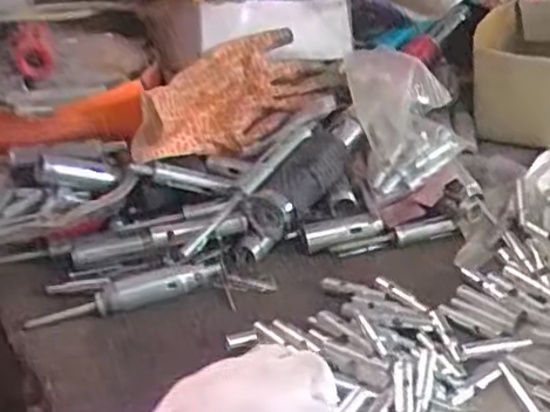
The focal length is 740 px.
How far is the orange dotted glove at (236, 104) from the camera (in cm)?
67.3
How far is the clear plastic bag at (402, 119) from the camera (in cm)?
68.4
